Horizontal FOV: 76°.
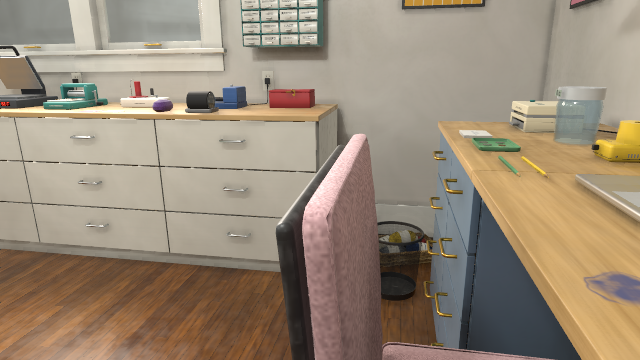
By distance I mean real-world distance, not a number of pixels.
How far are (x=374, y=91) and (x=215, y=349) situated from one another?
156.2cm

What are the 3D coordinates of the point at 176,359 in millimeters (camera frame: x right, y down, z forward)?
(-516, 646, 1477)

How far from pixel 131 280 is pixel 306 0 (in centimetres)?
167.3

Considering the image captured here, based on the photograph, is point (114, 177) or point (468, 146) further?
point (114, 177)

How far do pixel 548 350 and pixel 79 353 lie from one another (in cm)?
154.1

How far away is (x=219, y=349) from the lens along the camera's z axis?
152.7 centimetres

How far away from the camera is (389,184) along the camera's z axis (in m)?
2.470

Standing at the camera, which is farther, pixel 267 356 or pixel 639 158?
pixel 267 356

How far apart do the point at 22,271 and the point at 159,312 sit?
0.935 meters

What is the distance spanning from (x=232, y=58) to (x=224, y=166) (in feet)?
2.666

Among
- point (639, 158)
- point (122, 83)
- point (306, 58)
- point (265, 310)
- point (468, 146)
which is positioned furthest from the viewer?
point (122, 83)

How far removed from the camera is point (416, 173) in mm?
2422

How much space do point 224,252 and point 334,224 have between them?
6.034 ft

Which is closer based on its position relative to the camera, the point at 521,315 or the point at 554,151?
the point at 521,315

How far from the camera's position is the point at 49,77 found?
106.38 inches

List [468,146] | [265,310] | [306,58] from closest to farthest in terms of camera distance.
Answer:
[468,146]
[265,310]
[306,58]

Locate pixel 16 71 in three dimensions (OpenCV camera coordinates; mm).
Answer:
(-1767, -632, 2391)

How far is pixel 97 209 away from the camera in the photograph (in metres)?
2.172

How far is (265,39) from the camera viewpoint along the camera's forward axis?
2.229m

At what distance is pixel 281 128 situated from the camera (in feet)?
6.128

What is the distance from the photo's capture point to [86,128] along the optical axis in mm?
2055

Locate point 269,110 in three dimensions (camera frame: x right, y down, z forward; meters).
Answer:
(-0.253, -0.348, 2.059)

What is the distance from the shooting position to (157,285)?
6.498 ft
